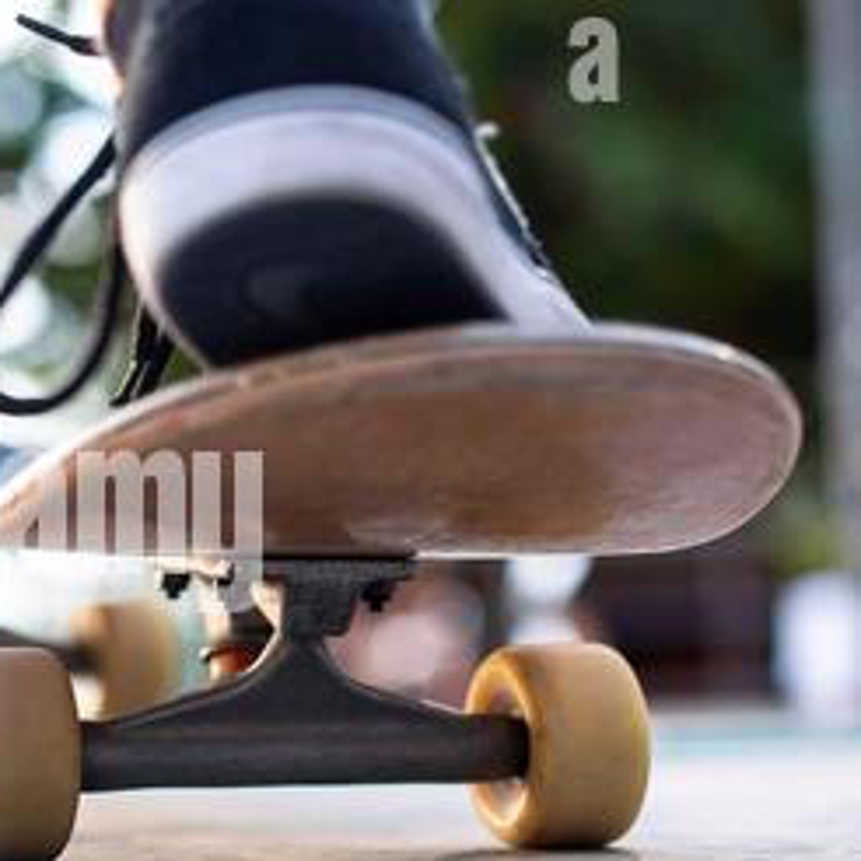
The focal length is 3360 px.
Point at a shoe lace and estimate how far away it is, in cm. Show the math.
Position in the image: (106, 288)
Endpoints: (68, 33), (78, 390)
Size in pixels = sqrt((78 - 68)^2 + (390 - 33)^2) = 357 px
Actual size: about 11.5 cm
Depth = focal length * actual size / size in pixels = 3360 * 11.5 / 357 = 108.2 cm
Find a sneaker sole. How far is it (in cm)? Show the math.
Position in the image: (323, 225)
Endpoints: (120, 204), (568, 295)
Size in pixels = sqrt((568 - 120)^2 + (295 - 204)^2) = 457 px
Actual size: about 12.2 cm
Depth = focal length * actual size / size in pixels = 3360 * 12.2 / 457 = 89.7 cm
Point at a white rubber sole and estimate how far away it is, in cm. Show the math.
Position in the image: (327, 169)
Endpoints: (141, 152), (579, 309)
Size in pixels = sqrt((579 - 141)^2 + (309 - 152)^2) = 465 px
Actual size: about 12.5 cm
Depth = focal length * actual size / size in pixels = 3360 * 12.5 / 465 = 90.3 cm
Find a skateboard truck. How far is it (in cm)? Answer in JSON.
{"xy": [274, 726], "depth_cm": 107.7}
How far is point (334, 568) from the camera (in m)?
1.108
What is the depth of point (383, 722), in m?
1.087
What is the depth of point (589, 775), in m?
1.074
